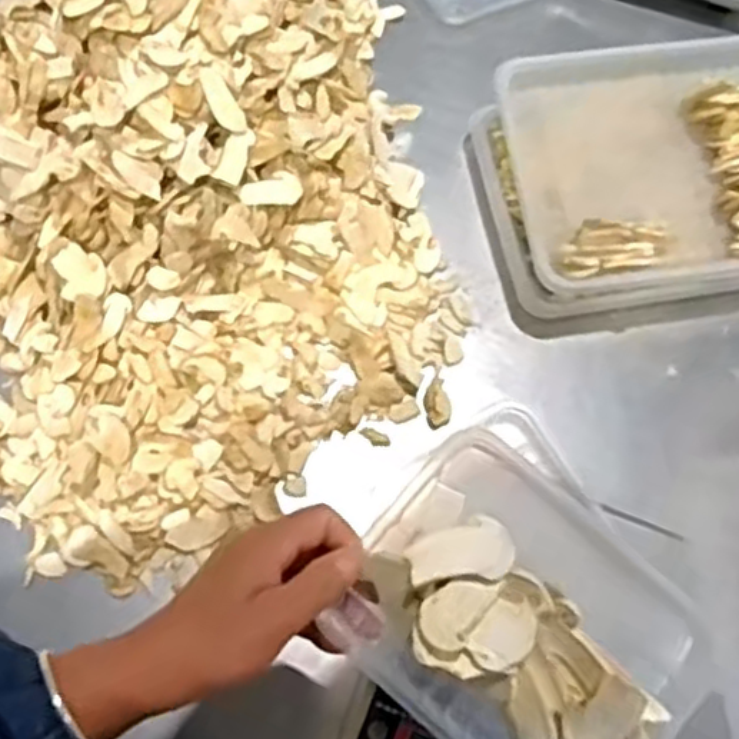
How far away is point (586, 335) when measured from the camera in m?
0.78

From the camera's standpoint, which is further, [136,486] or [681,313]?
[681,313]

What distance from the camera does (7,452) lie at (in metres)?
0.69

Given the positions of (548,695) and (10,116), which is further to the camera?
(10,116)

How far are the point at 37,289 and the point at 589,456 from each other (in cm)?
45.4

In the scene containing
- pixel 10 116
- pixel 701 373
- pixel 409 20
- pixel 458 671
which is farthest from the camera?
pixel 409 20

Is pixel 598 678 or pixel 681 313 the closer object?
pixel 598 678

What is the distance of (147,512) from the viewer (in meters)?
0.68

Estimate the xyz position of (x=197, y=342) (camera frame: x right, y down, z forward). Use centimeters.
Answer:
(-13.9, -2.3, 73.1)

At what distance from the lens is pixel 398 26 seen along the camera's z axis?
0.88 metres

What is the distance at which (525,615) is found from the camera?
47.0cm

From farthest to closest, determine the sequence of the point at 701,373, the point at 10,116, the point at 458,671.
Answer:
the point at 701,373
the point at 10,116
the point at 458,671

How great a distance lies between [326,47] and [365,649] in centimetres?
51.0

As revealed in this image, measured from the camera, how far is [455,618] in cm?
46.6

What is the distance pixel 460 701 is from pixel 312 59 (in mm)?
515

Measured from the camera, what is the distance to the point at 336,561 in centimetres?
47.2

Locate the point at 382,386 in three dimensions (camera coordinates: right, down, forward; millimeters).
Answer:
(8, 13, 733)

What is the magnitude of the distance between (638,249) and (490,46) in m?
0.27

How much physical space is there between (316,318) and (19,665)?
0.39m

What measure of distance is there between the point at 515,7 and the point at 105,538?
24.35 inches

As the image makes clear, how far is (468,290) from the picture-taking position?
775 mm

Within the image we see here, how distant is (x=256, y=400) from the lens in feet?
2.35

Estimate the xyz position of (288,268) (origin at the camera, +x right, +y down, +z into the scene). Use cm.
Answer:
(-6.8, -8.4, 74.7)
